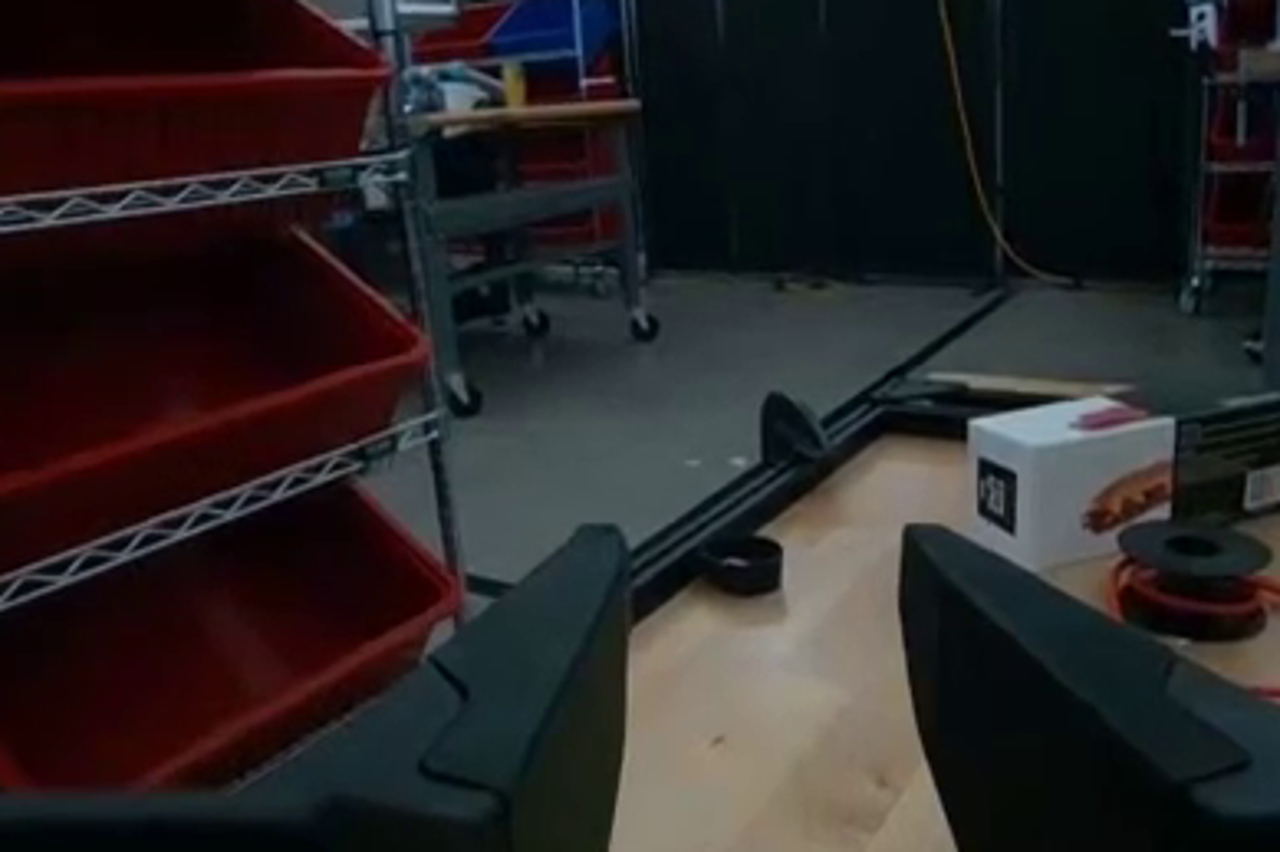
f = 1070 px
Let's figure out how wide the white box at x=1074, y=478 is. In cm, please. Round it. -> About 11 centimeters
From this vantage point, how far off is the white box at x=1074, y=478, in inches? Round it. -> About 22 inches
